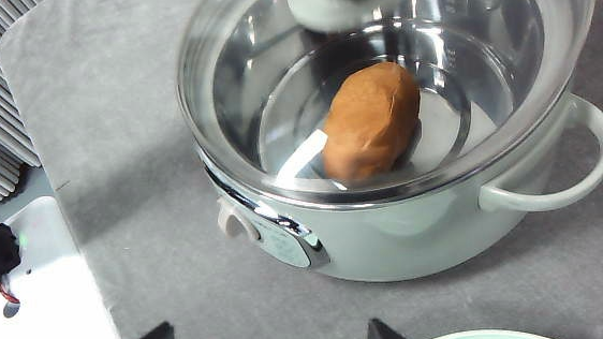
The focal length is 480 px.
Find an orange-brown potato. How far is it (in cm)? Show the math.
Position in the image: (370, 122)
Edges: (329, 110), (411, 135)
Apparent size = √((411 - 329)² + (135 - 110)²) = 86 px
True size ≈ 6.1 cm
Depth = focal length × true size / apparent size = 480 × 6.1 / 86 = 34.0 cm
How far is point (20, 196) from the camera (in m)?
1.58
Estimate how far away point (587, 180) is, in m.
0.23
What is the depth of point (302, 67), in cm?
42.1
